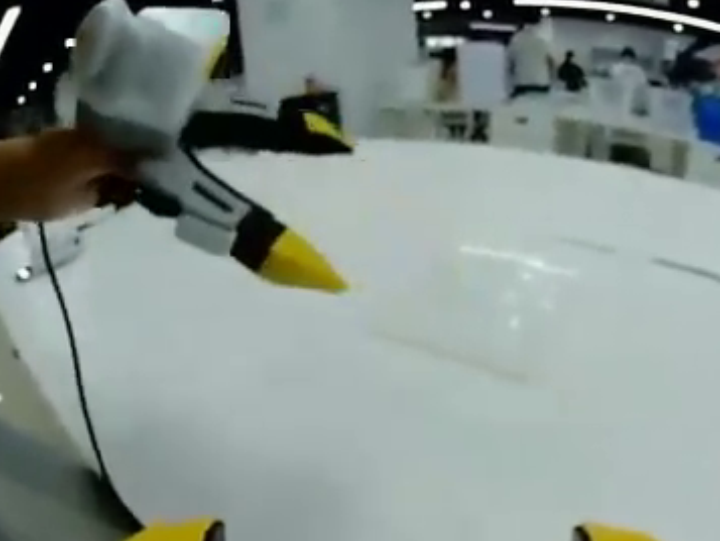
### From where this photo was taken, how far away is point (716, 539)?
approximately 15.5 cm

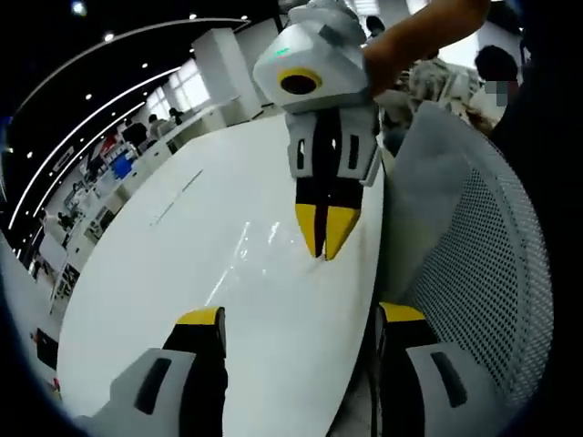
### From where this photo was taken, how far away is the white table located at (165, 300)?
approximately 27.0 cm

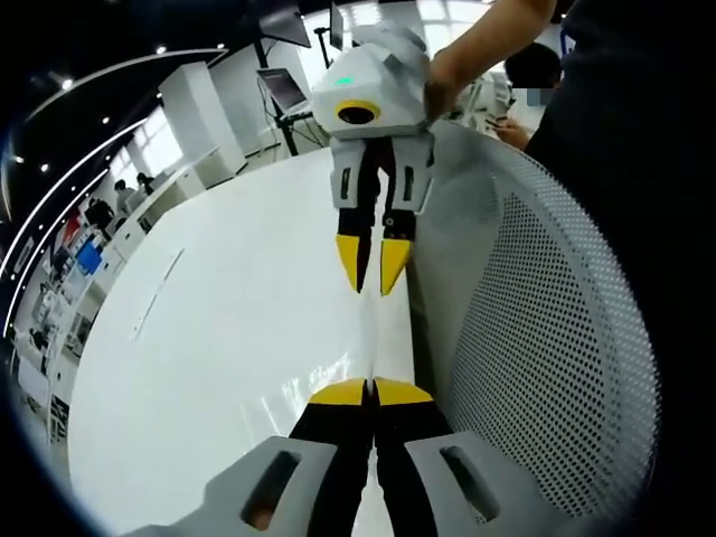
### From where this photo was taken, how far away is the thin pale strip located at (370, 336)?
approximately 24.8 cm

